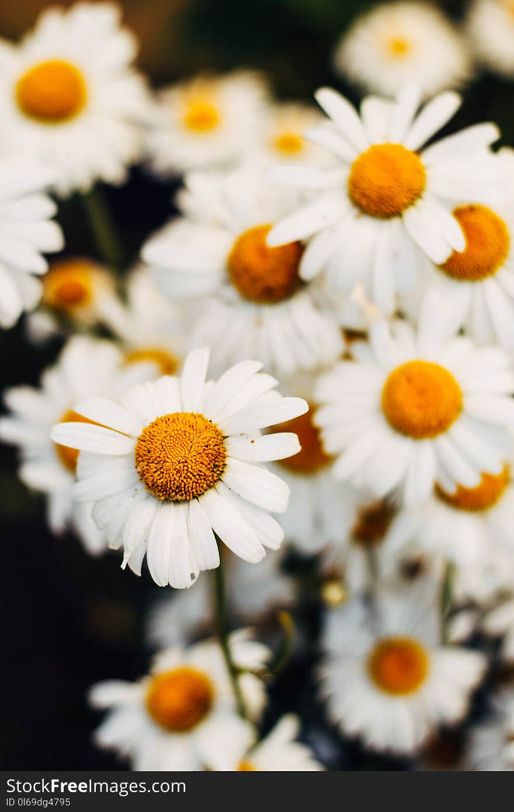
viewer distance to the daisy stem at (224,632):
24.6 cm
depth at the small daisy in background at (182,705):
28.7 cm
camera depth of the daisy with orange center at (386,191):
25.3 cm
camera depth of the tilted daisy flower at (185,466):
22.4 cm
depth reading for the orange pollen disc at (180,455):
22.5 cm
